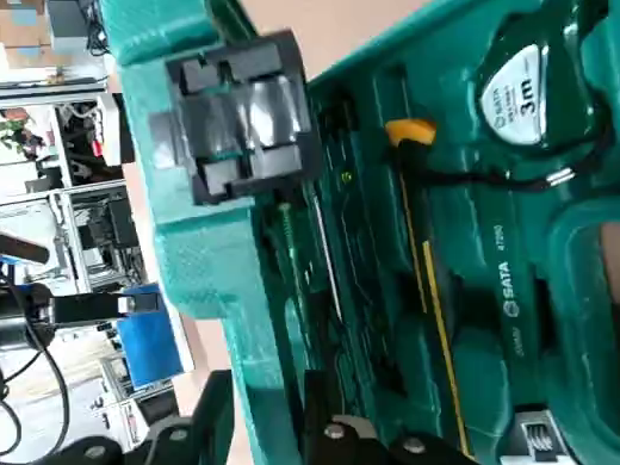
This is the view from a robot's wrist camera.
**Question:** I want to know how far pixel 167,112 is from the camera. (in metres)
**Answer:** 0.125 metres.

**Question:** Which is farther out, pixel 603,336 or pixel 347,255?
**Answer:** Pixel 347,255.

**Question:** Depth to pixel 587,277, please. (in metres)
**Answer:** 0.218 metres.

**Question:** I need to know: is pixel 395,59 nearer the camera than pixel 537,341 is? Answer yes or no.
**Answer:** No.

**Question:** Now find how far pixel 587,277 is from pixel 334,80. (in metres)
**Answer:** 0.212 metres.

**Question:** How far is pixel 167,112 to pixel 603,336 in metres?
**Answer:** 0.217 metres.

